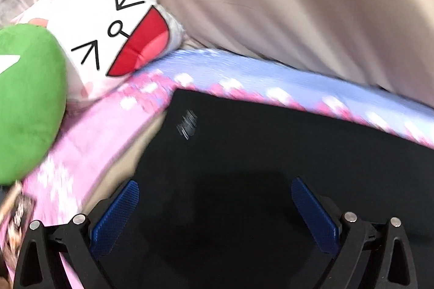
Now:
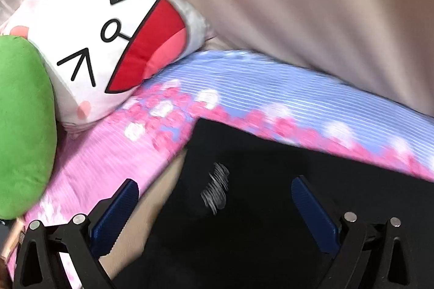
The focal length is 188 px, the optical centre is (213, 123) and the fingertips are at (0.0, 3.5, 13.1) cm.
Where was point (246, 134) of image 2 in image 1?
[210, 96]
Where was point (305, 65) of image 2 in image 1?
[256, 56]
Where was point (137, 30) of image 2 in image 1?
[134, 30]
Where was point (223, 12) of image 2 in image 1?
[196, 19]
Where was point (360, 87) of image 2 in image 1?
[299, 68]
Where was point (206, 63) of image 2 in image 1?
[182, 58]
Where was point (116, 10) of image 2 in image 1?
[120, 14]
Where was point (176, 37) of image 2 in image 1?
[161, 37]
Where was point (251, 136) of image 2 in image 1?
[214, 97]
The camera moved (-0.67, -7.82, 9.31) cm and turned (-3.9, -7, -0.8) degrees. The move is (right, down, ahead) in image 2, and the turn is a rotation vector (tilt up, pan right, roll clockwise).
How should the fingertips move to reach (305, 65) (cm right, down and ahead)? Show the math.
In image 1: (256, 56)
Lens distortion: significant, but it mostly cancels in the depth
With the camera's turn undone = (256, 56) rotated by (3.9, 7, 0.8) degrees = (284, 39)
Parallax in y = 39 - 65 = -26 px
Pixels from centre = 39 - 123 = -84 px
Depth = (focal length · move down - pixels from centre · move ahead) / parallax = (188 · (-7.82) - (-84) · 9.31) / (-26) = (-1470.16 - (-782.04)) / (-26) = -688.12 / (-26) = 26.5 cm
Right of the camera ≈ 14.7 cm
Down from the camera ≈ -9.3 cm
From the fingertips = (right, down, depth) - fingertips = (14.7, -9.3, 26.5) - (0.0, 3.5, 13.1) = (14.7, -12.8, 13.4) cm
Between the fingers? no
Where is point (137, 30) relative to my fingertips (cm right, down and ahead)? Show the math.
In image 1: (134, 30)
Lens distortion: too large to triangulate
Depth by eye ≈ 24.7 cm
Right of the camera ≈ -11.8 cm
Down from the camera ≈ -14.4 cm
From the fingertips = (right, down, depth) - fingertips = (-11.8, -14.4, 24.7) - (0.0, 3.5, 13.1) = (-11.8, -17.9, 11.6) cm
Between the fingers? no
